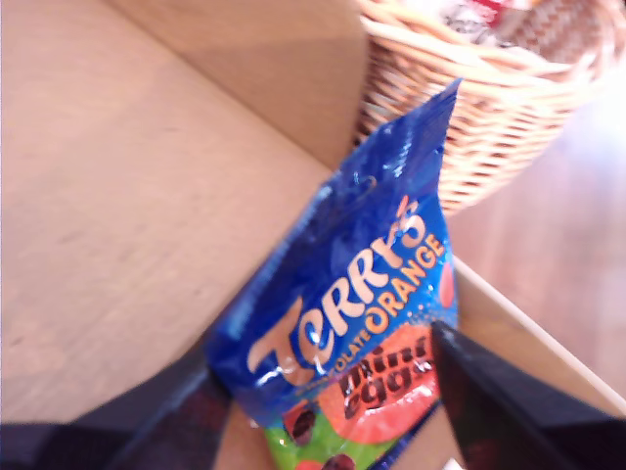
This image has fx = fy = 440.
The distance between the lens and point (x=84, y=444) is 63 mm.
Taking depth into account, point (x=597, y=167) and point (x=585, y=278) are 108 mm apart.
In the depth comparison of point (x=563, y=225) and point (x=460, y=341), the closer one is point (x=460, y=341).
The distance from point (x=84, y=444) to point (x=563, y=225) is 327 mm.
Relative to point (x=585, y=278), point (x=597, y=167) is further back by 54 mm.
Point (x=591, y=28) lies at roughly 219 mm from the camera.
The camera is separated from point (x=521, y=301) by 274 mm.
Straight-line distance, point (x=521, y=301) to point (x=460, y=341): 182 mm.
